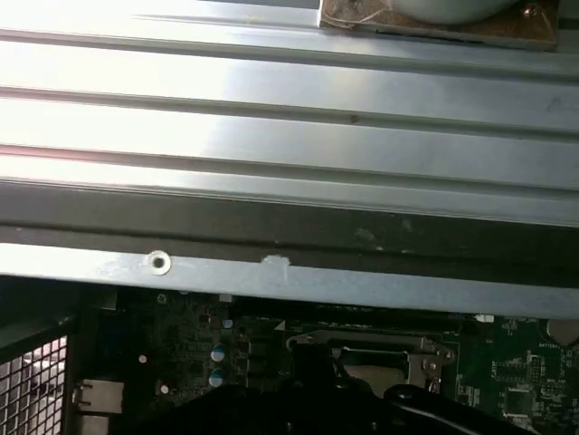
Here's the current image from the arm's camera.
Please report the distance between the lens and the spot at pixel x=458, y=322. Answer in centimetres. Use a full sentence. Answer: The spot at pixel x=458, y=322 appears at a camera distance of 21.6 cm.
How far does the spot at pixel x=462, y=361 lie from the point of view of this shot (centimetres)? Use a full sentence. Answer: From the viewpoint of this photo, the spot at pixel x=462, y=361 is 21.7 cm away.
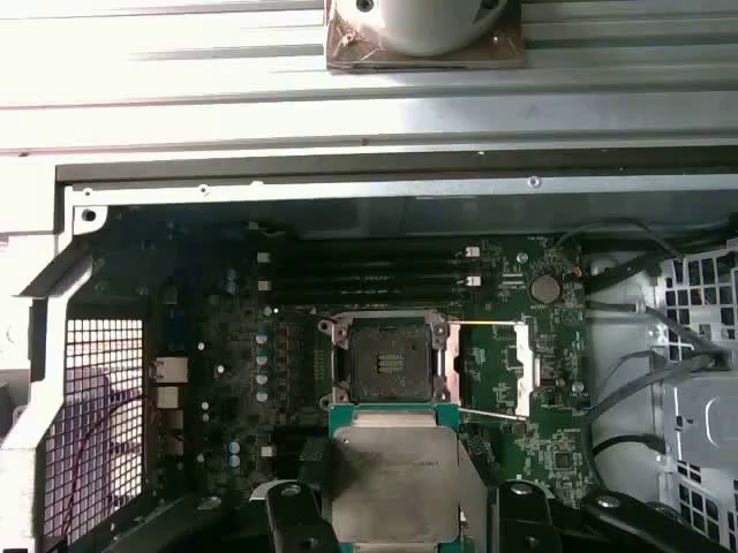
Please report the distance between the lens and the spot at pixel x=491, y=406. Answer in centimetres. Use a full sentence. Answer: The spot at pixel x=491, y=406 appears at a camera distance of 32.8 cm.
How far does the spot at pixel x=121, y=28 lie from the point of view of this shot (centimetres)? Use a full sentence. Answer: From the viewpoint of this photo, the spot at pixel x=121, y=28 is 37.9 cm away.
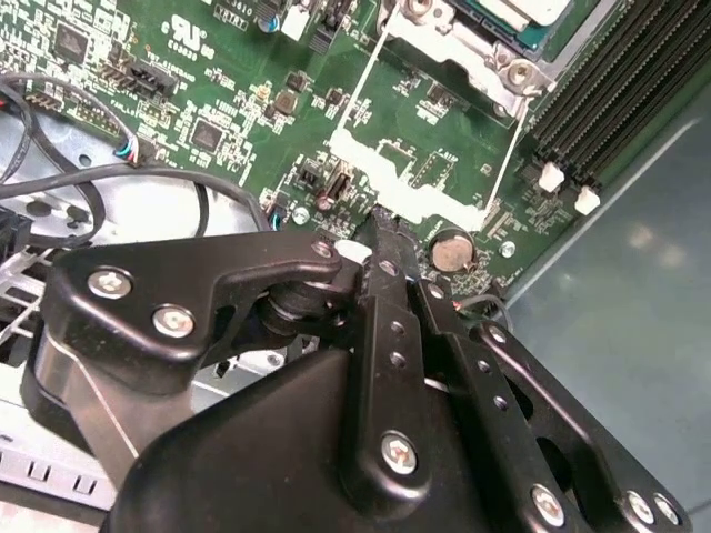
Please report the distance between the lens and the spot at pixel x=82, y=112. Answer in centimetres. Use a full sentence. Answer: The spot at pixel x=82, y=112 appears at a camera distance of 18.2 cm.
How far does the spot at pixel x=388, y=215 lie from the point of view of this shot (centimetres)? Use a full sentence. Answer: From the viewpoint of this photo, the spot at pixel x=388, y=215 is 16.8 cm away.
